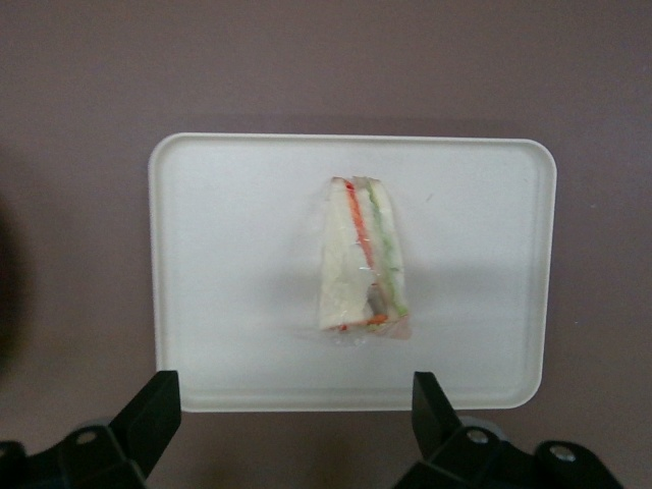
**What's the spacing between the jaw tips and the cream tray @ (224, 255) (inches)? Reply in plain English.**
The separation between the fingertips and the cream tray @ (224, 255) measures 9.3 inches.

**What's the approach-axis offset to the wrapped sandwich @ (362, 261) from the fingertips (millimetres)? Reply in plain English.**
The approach depth from the fingertips to the wrapped sandwich @ (362, 261) is about 203 millimetres.

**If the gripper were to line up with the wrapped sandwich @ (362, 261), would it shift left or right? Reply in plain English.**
To reach the wrapped sandwich @ (362, 261), the hand has to go right.

